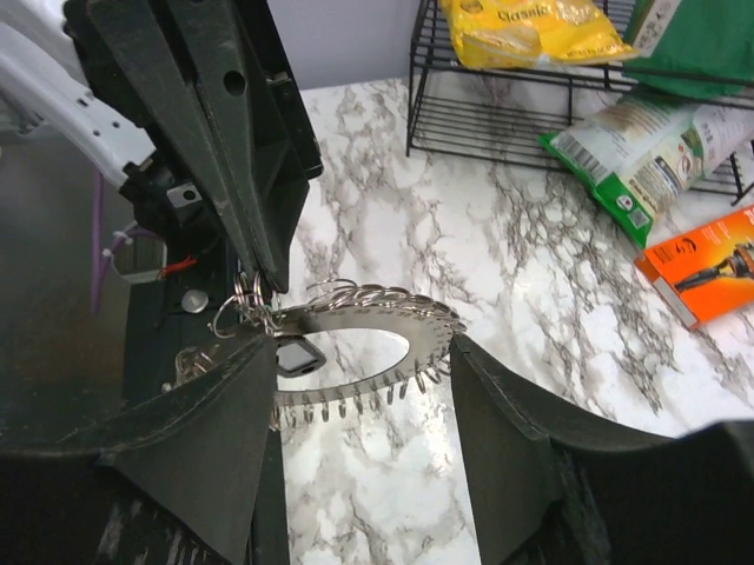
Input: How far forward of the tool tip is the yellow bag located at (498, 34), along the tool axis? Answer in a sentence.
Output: The forward distance from the fingertips along the tool axis to the yellow bag located at (498, 34) is 41.8cm.
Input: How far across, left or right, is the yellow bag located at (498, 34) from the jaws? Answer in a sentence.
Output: For the fingers to line up with the yellow bag located at (498, 34), the hand should shift 13.1cm right.
